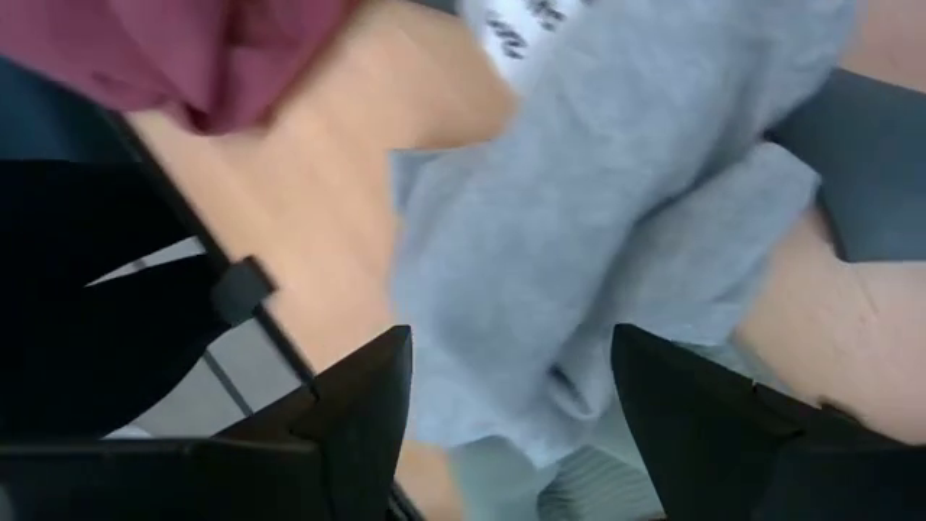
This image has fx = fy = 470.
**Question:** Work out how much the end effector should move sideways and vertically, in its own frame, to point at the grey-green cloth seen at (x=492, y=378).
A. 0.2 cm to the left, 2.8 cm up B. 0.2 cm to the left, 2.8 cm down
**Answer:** B.

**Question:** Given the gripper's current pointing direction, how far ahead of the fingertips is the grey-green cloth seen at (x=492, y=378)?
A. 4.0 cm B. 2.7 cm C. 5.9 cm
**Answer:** B.

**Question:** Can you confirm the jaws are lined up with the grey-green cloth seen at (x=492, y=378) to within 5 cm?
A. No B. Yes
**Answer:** B.

